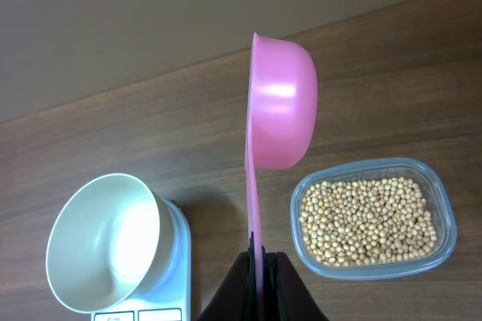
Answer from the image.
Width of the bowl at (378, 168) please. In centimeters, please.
16.0

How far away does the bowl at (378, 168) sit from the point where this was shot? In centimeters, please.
32.3

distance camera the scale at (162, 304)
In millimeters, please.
383

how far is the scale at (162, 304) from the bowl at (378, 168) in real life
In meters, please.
0.326

